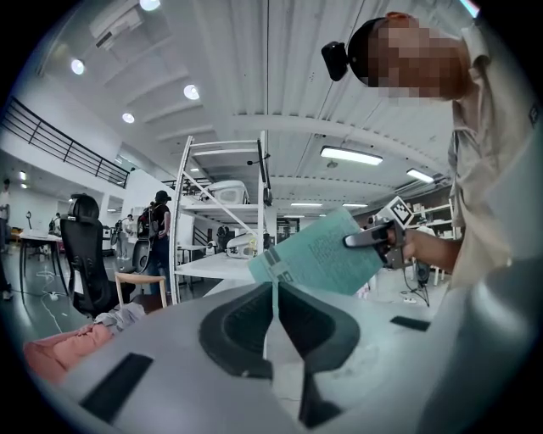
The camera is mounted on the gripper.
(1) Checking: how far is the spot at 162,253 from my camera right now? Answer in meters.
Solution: 1.5 meters
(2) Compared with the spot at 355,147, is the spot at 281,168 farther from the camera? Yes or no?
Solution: Yes
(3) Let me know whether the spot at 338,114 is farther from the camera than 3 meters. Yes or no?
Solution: No
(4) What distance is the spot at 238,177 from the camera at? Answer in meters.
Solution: 1.3 meters
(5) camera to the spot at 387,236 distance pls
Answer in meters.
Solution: 0.2 meters
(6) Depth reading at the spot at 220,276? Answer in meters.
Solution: 0.7 meters
